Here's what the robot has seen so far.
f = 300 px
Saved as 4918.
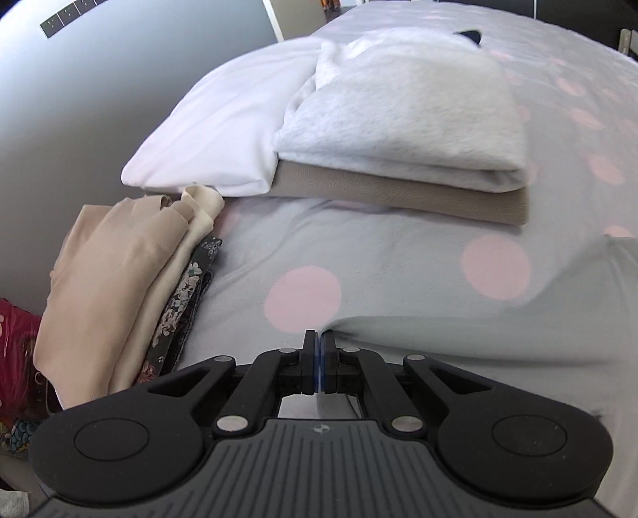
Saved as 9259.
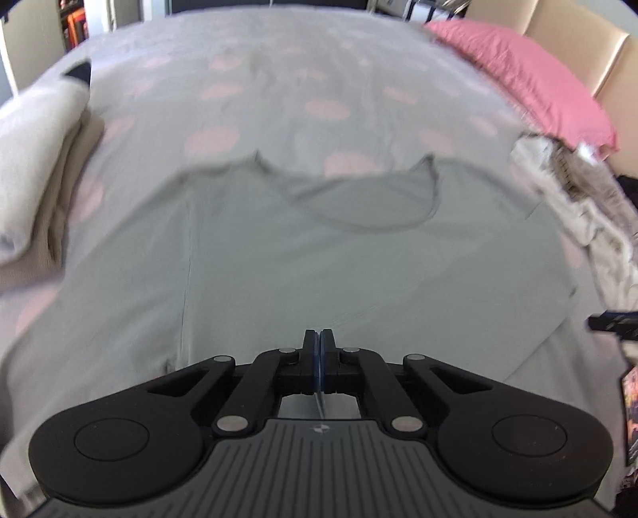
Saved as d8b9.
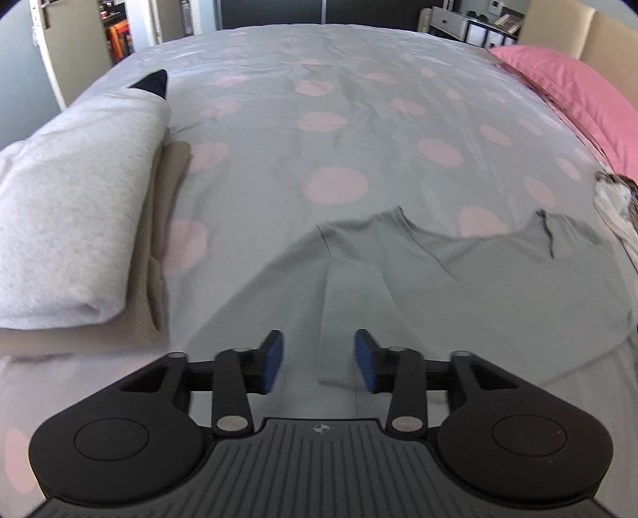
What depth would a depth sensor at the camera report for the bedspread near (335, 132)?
0.386 metres
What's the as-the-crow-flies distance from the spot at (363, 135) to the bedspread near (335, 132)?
0.039 metres
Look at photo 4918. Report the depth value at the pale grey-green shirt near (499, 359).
0.187 metres
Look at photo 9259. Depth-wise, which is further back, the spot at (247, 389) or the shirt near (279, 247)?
the shirt near (279, 247)
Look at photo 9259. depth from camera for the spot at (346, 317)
0.228 metres
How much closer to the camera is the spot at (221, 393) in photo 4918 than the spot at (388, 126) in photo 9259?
0.323 metres
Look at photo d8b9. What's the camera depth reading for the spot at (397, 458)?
0.049 metres
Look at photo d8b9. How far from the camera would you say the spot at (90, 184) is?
0.173 metres
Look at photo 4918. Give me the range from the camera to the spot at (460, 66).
0.250 metres
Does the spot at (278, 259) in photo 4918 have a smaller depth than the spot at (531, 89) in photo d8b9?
yes
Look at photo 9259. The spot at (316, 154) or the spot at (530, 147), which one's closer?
the spot at (316, 154)
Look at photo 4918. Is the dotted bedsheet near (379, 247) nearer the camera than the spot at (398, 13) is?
yes
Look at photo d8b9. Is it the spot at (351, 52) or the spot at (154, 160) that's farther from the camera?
the spot at (351, 52)
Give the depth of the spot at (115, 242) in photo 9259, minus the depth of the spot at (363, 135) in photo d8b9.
-0.155 metres
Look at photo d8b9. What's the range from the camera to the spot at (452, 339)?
0.214 metres
